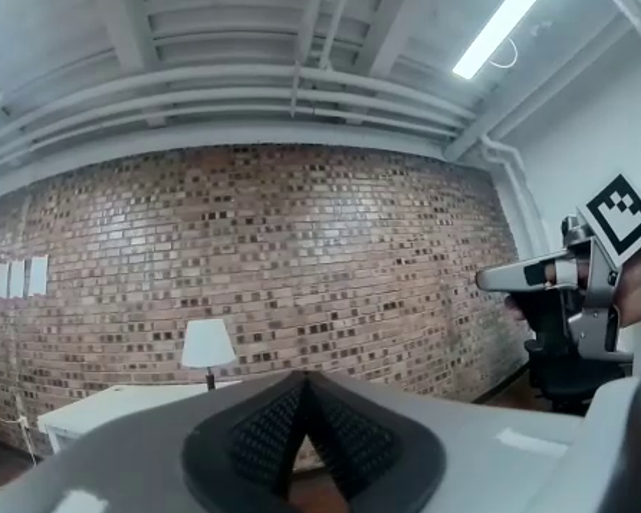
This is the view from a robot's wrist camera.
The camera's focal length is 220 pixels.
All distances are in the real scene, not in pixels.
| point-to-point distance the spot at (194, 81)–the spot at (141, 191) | 98 cm |
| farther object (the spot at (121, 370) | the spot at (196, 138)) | the spot at (196, 138) |
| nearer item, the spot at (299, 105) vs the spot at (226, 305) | the spot at (226, 305) |
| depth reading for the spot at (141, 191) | 120 cm |
